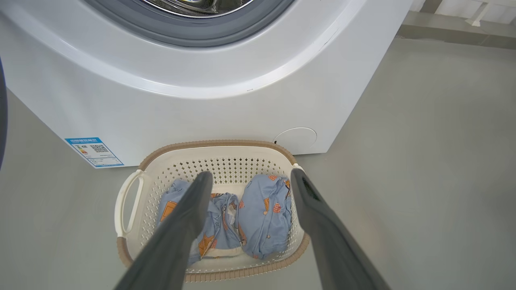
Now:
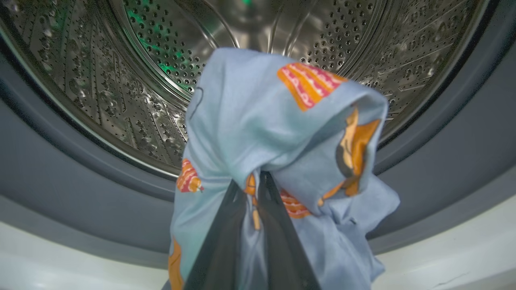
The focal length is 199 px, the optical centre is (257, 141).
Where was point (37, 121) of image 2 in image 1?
out of view
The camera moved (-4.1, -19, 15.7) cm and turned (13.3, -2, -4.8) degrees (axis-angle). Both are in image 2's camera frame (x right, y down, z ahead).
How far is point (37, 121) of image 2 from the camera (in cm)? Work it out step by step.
Same point in image 1: out of view, so can't triangulate
Depth ≈ 12.8 cm
